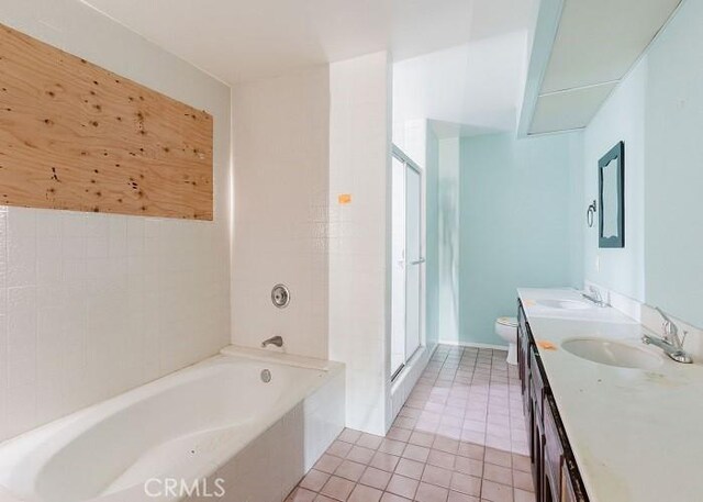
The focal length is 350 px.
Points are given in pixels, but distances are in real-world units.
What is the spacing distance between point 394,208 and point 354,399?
1.60 m

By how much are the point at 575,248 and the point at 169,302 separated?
3579 millimetres

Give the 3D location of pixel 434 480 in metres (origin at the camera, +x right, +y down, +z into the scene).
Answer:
(0.43, 1.19, 1.79)

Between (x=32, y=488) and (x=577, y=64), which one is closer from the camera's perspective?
(x=32, y=488)

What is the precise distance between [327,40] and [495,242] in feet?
9.25

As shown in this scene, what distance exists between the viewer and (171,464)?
6.03ft

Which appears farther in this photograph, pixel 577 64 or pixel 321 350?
pixel 321 350

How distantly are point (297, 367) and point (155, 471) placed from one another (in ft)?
2.96

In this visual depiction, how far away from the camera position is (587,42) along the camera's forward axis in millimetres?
1592

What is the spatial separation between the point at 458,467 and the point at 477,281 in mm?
2453

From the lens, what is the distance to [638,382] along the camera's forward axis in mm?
1088

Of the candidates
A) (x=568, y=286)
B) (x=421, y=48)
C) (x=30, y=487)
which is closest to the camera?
(x=30, y=487)

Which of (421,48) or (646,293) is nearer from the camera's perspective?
(646,293)

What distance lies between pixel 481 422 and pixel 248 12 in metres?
2.88

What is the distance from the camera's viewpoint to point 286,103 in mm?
2506

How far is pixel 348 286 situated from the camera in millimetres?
2328

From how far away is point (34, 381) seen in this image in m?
1.56

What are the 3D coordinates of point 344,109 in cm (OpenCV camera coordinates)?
(-5, -95, 231)

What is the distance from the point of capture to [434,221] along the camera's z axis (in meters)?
3.97

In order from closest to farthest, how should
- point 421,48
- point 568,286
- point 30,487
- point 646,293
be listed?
1. point 30,487
2. point 646,293
3. point 421,48
4. point 568,286

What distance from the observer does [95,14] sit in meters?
1.80

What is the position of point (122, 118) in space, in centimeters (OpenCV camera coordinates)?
(-126, -73, 191)

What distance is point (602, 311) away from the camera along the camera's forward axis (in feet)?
7.04
